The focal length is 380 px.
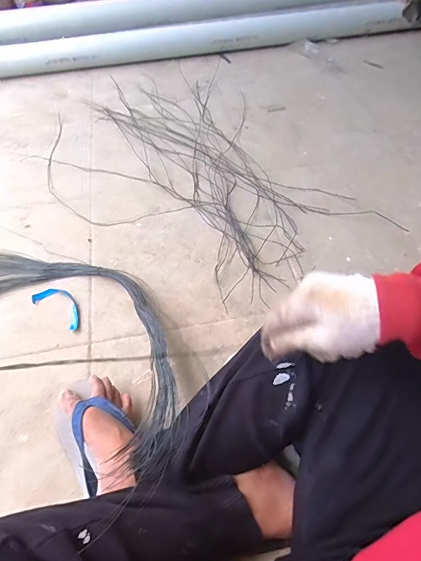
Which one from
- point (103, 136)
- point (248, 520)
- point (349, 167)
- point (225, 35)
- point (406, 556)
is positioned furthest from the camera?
point (225, 35)

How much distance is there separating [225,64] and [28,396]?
110.1cm

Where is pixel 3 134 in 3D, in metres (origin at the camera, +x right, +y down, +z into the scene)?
(-0.539, -0.381, 1.001)

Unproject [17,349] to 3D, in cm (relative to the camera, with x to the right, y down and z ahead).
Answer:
(-33.9, 12.2, 67.4)

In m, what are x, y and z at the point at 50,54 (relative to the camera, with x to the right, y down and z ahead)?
(-0.496, -0.704, 1.193)

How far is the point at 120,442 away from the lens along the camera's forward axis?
0.493 metres

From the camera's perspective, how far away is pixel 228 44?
122.5cm

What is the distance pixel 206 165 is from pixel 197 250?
0.790 feet

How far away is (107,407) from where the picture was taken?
54.8 centimetres

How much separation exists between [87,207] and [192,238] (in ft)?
0.847

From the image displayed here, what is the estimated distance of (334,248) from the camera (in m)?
0.781

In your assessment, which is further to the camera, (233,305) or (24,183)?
(24,183)

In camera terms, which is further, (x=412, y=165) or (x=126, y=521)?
(x=412, y=165)

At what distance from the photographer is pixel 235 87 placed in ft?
3.735

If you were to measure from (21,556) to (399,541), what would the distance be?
0.323 m

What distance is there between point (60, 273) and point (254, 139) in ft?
1.879

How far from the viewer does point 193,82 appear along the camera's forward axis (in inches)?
45.98

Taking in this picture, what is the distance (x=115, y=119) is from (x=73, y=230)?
380mm

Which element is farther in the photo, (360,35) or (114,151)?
(360,35)

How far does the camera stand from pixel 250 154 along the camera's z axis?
93.4 centimetres

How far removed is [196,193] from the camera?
880 mm

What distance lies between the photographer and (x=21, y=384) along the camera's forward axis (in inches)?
25.07

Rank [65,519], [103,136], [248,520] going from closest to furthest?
[65,519]
[248,520]
[103,136]
